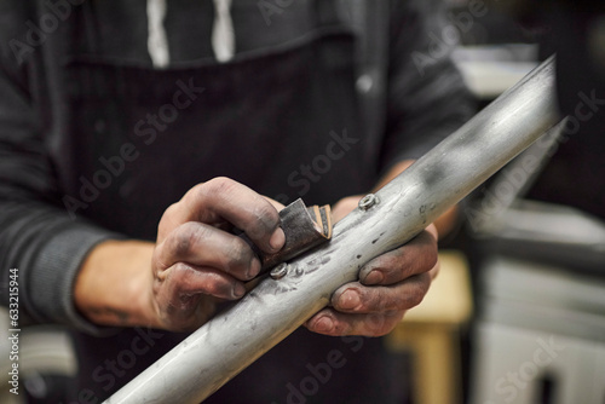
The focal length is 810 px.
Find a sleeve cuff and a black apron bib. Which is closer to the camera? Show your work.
Sleeve cuff: at (64, 276), depth ≈ 64.7 cm
Black apron bib: at (218, 128), depth ≈ 73.7 cm
Compare the depths: 64.7 < 73.7
Answer: sleeve cuff
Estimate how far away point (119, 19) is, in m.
0.70
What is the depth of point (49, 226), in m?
0.67
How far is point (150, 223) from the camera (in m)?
0.72
